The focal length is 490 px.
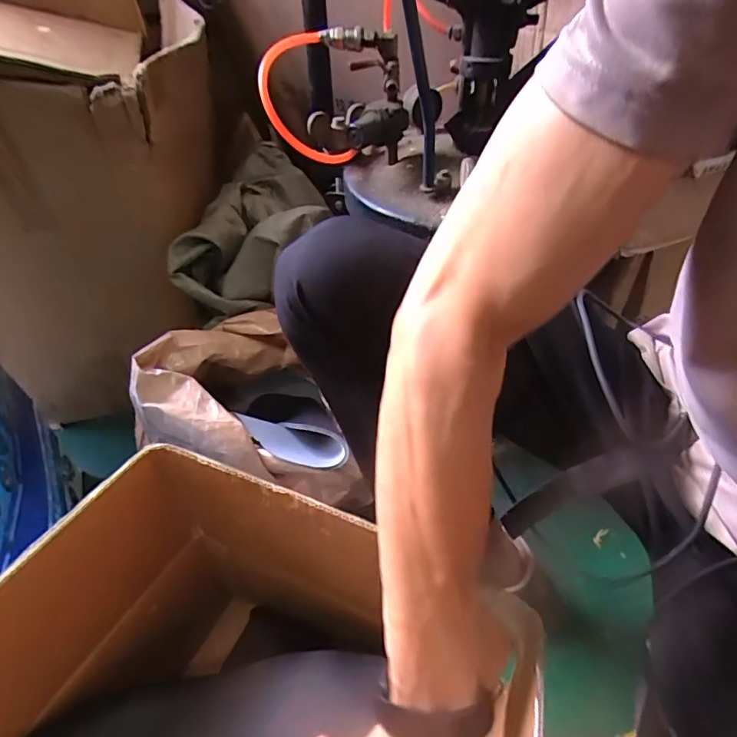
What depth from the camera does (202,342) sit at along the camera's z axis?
2.086 feet

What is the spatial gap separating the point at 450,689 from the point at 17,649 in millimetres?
330

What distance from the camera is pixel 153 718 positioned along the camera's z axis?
0.406 meters

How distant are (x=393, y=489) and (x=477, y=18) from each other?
513 millimetres

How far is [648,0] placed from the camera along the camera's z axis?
167 mm

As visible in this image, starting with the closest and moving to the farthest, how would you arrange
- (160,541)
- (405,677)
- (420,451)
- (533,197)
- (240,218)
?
(533,197), (420,451), (405,677), (160,541), (240,218)

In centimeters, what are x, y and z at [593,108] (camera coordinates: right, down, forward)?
(8.6, -9.9, 18.7)

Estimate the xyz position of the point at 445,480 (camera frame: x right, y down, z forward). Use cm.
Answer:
(4.2, 6.1, 26.6)

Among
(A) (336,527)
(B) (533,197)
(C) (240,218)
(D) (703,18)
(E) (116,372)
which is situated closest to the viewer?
(D) (703,18)

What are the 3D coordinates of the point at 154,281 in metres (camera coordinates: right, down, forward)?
(-0.336, -0.137, 0.771)

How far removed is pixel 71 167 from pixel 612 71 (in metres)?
0.634

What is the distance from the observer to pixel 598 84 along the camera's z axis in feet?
0.602

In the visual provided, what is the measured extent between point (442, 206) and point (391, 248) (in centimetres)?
19.7

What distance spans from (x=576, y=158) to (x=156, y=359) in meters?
0.529

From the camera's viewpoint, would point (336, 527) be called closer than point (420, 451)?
No

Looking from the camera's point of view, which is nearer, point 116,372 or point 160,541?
point 160,541

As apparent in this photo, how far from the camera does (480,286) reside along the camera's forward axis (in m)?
0.234

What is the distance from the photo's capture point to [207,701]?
0.420m

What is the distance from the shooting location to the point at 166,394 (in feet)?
1.900

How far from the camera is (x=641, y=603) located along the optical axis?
2.154ft

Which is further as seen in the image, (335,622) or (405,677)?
(335,622)

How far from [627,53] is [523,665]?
35.2cm

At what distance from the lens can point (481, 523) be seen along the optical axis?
0.286 m
